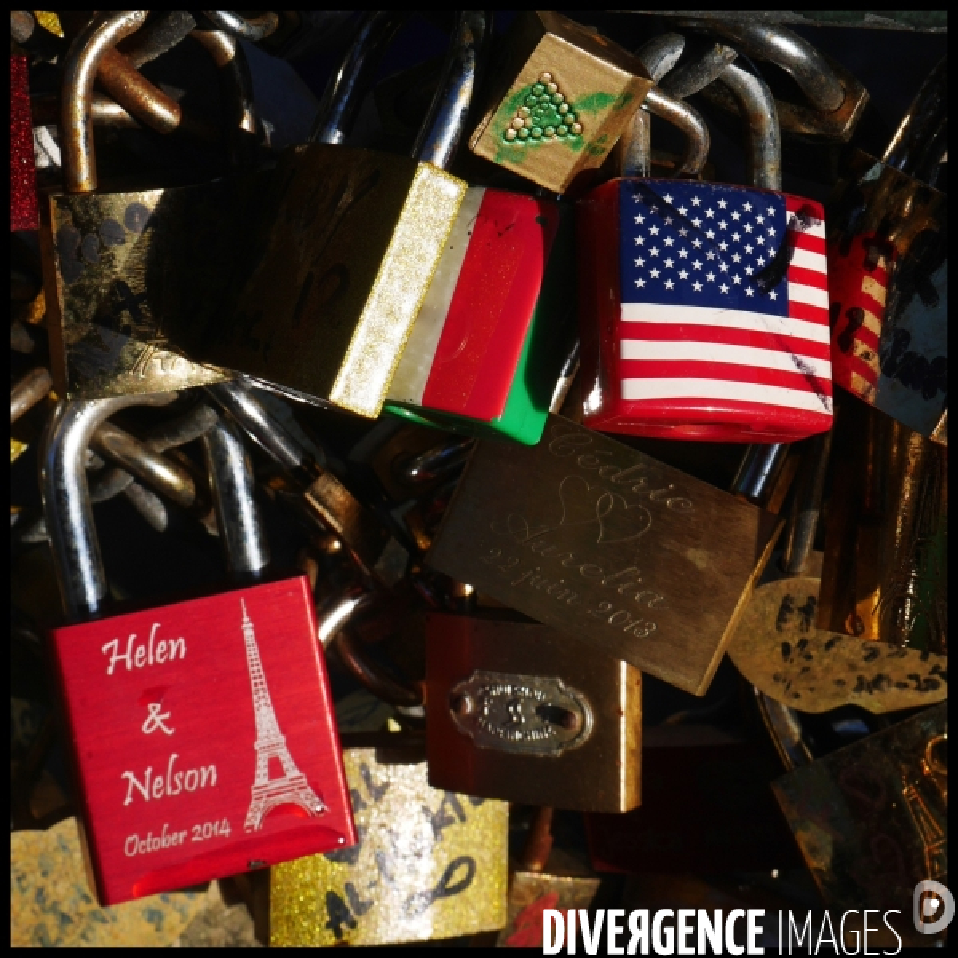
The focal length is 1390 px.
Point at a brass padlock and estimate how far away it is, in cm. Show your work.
Position in the image: (126, 254)
Endpoints: (101, 11), (139, 391)
Span in pixels = √((139 - 101)² + (391 - 11)²) = 382 px
True span ≈ 5.5 cm
Depth = focal length · true span / span in pixels = 1390 · 5.5 / 382 = 20.0 cm
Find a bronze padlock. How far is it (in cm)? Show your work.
Position in the image: (605, 550)
Endpoints: (455, 492), (746, 597)
Span in pixels = √((746 - 455)² + (597 - 492)²) = 309 px
True span ≈ 4.7 cm
Depth = focal length · true span / span in pixels = 1390 · 4.7 / 309 = 21.1 cm
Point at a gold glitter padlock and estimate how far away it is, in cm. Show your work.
Position in the image: (398, 858)
Endpoints: (270, 934), (503, 803)
Span in pixels = √((503 - 270)² + (934 - 803)²) = 267 px
True span ≈ 4.7 cm
Depth = focal length · true span / span in pixels = 1390 · 4.7 / 267 = 24.5 cm
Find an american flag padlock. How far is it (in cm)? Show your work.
Position in the image: (704, 300)
Endpoints: (698, 438), (727, 67)
Span in pixels = √((727 - 698)² + (438 - 67)²) = 372 px
True span ≈ 5.2 cm
Depth = focal length · true span / span in pixels = 1390 · 5.2 / 372 = 19.4 cm
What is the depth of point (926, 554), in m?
0.220
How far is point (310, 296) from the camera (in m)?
0.189
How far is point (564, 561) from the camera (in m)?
0.212
